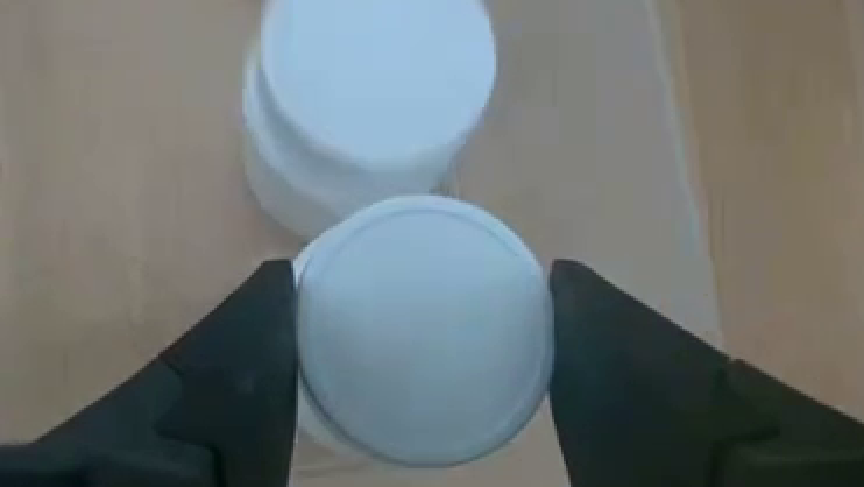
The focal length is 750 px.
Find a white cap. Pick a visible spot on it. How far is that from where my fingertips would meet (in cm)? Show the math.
Where the fingertips would meet: pixel (405, 318), depth ≈ 10.9 cm
White cap: pixel (425, 304), depth ≈ 9.4 cm
Ahead = object depth - fingertip depth = 9.4 - 10.9 = -1.5 cm
Right of the fingertips ≈ 0.1 cm
Down from the fingertips ≈ -0.4 cm
Distance = √(ahead² + right² + down²) = √((-1.5)² + 0.1² + (-0.4)²) = 1.6 cm
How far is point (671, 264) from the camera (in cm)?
18.2
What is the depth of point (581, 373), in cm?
8.3
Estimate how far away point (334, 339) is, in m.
0.093
